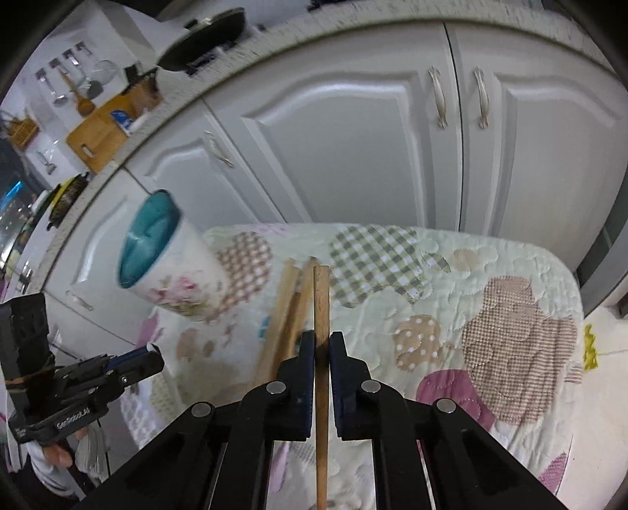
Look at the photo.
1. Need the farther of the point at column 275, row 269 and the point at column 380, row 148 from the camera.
The point at column 380, row 148.
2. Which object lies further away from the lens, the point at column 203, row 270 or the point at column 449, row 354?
The point at column 203, row 270.
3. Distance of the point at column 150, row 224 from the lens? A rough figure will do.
Roughly 27 cm.
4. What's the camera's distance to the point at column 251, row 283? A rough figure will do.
Roughly 29 cm.
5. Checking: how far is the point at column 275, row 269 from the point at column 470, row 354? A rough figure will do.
Roughly 23 cm.
